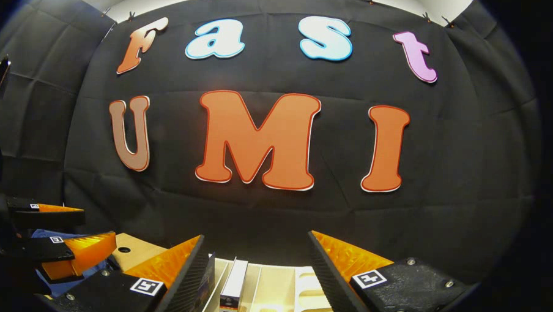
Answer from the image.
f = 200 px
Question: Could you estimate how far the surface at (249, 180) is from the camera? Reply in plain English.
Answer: Approximately 56.6 centimetres.

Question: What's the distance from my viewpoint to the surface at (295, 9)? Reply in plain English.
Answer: 54.9 centimetres.

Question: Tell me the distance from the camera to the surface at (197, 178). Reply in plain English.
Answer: Around 58.4 centimetres.

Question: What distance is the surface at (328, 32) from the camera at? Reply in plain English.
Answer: It's roughly 53.5 centimetres from the lens.

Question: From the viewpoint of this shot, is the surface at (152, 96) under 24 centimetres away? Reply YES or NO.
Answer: NO

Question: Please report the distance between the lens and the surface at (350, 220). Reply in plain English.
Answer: Roughly 57.6 centimetres.

